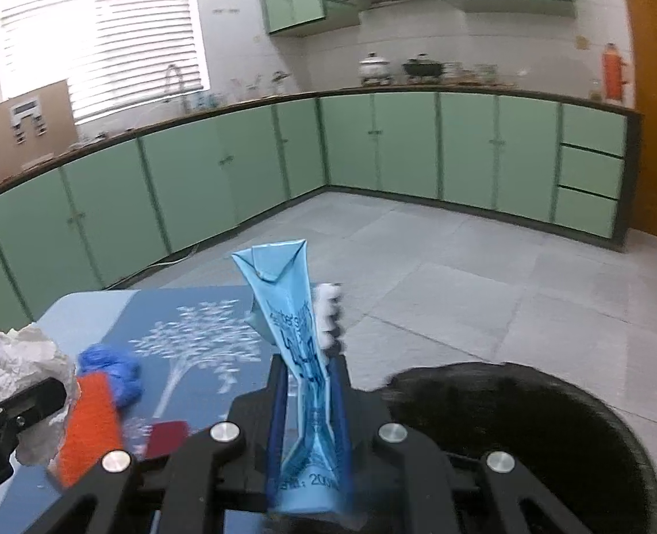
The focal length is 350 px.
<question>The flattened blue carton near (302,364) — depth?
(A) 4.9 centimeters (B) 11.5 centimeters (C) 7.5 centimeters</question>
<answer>B</answer>
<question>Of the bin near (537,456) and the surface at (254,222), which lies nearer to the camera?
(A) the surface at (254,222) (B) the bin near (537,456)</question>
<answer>B</answer>
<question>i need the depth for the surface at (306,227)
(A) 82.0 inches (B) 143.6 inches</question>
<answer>A</answer>
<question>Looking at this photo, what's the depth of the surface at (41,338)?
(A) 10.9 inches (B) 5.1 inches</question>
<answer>B</answer>
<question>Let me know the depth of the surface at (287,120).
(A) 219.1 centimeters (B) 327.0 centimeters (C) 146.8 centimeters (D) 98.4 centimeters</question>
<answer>A</answer>
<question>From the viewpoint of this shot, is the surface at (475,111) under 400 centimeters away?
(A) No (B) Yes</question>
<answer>B</answer>
